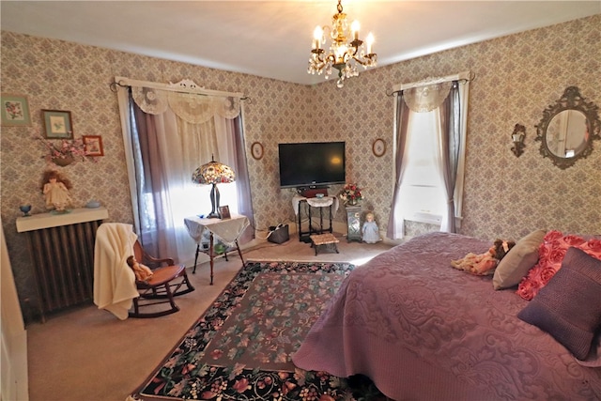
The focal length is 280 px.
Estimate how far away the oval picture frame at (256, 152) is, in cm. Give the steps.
Edge pixels: (257, 141), (257, 160)
Real span ~ 30.8 cm
Span in pixels = 160 - 141 = 19 px
Depth = focal length * real span / span in pixels = 280 * 30.8 / 19 = 453.9 cm
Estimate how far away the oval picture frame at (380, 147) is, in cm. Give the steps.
Edge pixels: (379, 138), (379, 157)
Real span ~ 30.3 cm
Span in pixels = 157 - 138 = 19 px
Depth = focal length * real span / span in pixels = 280 * 30.3 / 19 = 446.5 cm
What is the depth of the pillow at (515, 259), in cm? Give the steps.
Edge pixels: (544, 230), (496, 290)
Real span ~ 43.8 cm
Span in pixels = sqrt((544 - 496)**2 + (290 - 230)**2) = 77 px
Depth = focal length * real span / span in pixels = 280 * 43.8 / 77 = 159.3 cm
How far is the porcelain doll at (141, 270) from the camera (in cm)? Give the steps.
Edge pixels: (127, 258), (149, 280)
Real span ~ 29.6 cm
Span in pixels = sqrt((149 - 127)**2 + (280 - 258)**2) = 31 px
Depth = focal length * real span / span in pixels = 280 * 29.6 / 31 = 267.4 cm
